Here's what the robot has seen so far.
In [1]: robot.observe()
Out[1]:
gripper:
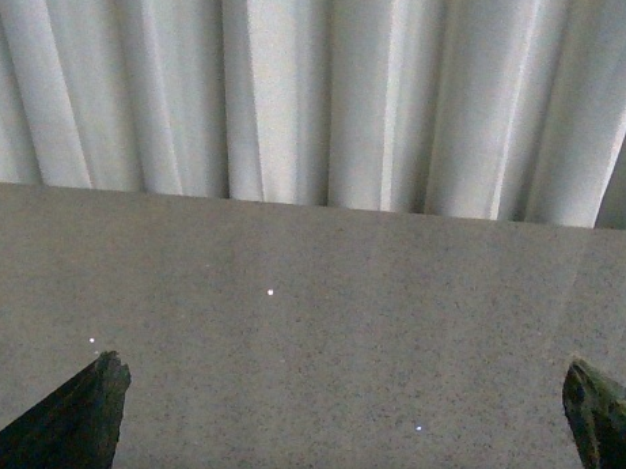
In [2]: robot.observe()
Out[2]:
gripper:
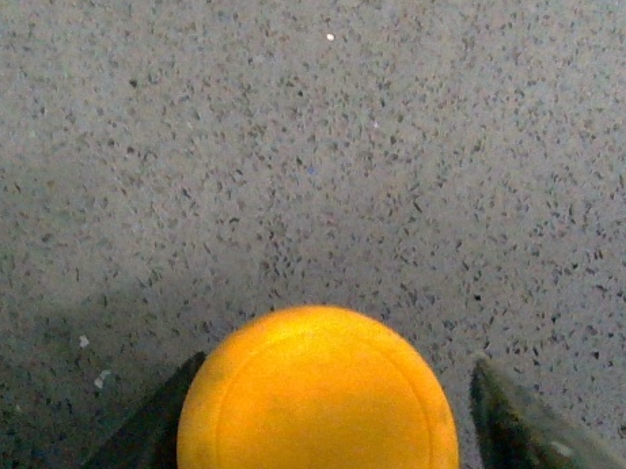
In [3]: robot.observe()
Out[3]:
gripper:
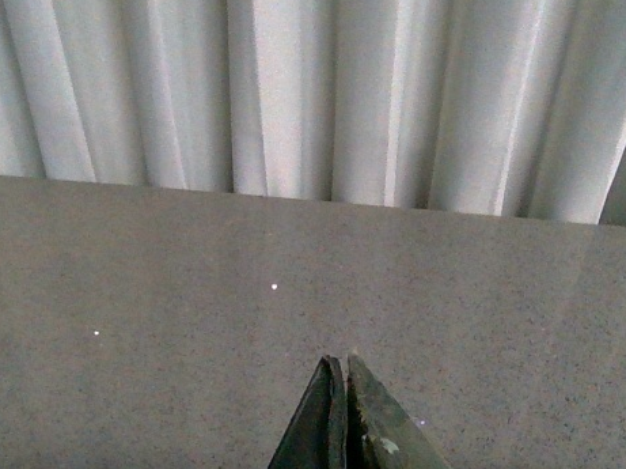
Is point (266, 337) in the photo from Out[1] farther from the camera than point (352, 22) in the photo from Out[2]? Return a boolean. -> true
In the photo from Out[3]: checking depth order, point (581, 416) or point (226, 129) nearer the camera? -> point (581, 416)
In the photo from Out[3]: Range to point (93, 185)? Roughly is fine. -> around 28 in
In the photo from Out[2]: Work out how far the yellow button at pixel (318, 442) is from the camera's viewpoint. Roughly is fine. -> around 3 in
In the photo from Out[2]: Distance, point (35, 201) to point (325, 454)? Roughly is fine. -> around 5 in
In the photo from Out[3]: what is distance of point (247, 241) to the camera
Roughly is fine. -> around 24 in
